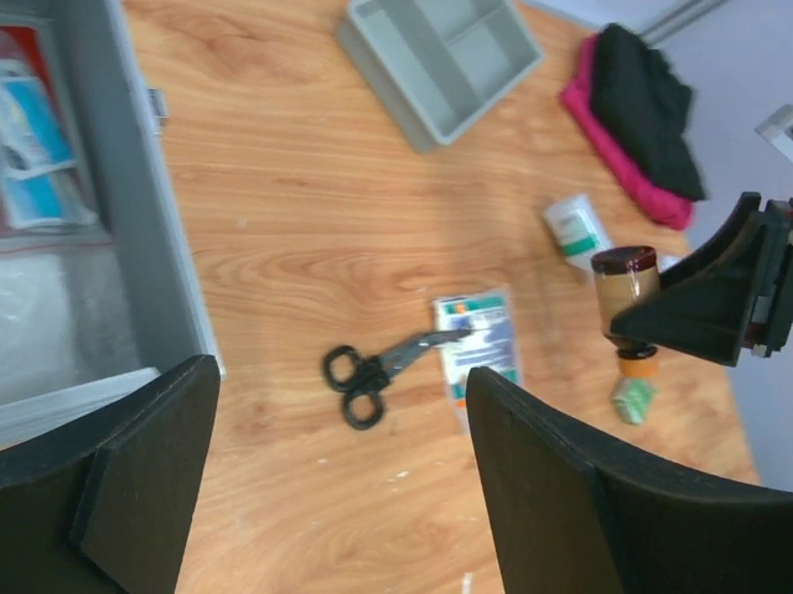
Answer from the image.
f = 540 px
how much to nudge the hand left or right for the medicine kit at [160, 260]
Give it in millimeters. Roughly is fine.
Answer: From here, 82 millimetres to the left.
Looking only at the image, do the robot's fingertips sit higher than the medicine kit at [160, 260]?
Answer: No.
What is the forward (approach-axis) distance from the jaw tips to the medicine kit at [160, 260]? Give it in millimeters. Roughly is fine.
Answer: Approx. 84 millimetres.
